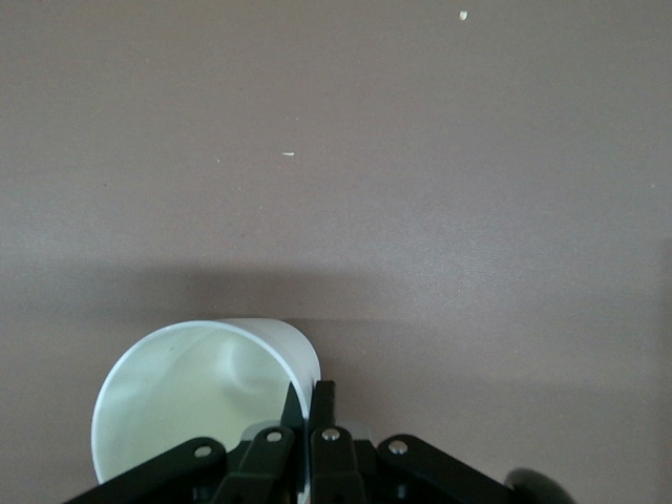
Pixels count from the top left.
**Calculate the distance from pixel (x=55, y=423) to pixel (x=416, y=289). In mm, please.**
206

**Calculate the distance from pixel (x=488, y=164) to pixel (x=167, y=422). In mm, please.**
201

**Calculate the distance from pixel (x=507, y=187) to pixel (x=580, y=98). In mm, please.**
65

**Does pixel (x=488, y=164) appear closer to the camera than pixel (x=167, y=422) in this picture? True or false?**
False.

